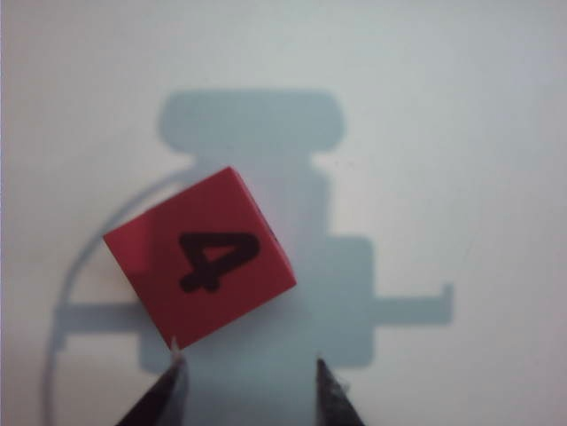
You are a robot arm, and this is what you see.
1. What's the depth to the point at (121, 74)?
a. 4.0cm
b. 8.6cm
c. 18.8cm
c
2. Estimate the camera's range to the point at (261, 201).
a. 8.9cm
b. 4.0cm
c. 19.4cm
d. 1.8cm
c
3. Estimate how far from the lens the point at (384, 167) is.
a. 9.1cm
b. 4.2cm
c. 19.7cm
c
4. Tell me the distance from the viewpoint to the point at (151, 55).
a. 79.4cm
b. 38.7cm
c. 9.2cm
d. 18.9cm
d
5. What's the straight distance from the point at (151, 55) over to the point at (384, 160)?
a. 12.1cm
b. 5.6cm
a
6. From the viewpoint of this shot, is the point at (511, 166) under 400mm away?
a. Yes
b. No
a
